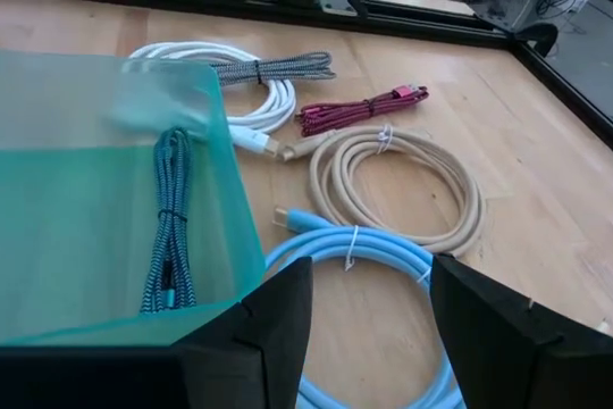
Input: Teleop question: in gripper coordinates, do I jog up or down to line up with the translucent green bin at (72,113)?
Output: up
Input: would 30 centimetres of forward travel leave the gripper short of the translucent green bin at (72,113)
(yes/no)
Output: no
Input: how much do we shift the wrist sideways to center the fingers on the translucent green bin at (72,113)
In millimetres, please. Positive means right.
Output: -198
